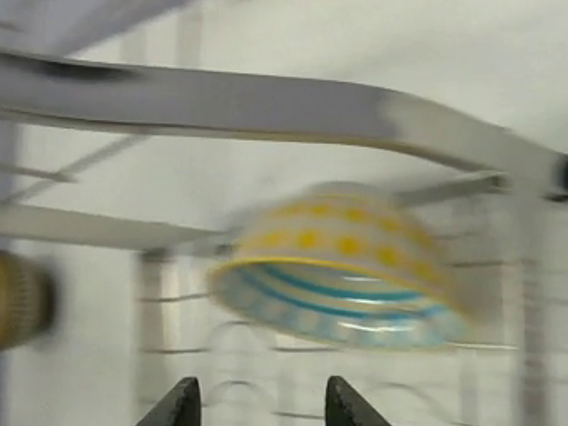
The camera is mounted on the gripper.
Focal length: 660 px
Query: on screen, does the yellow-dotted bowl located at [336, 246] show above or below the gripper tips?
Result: In the frame, the yellow-dotted bowl located at [336, 246] is above the gripper tips.
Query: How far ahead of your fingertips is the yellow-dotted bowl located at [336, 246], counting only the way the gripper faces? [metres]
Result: About 0.096 m along the axis.
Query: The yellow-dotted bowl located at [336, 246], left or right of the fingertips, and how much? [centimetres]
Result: Probably 2.7 cm to the right.
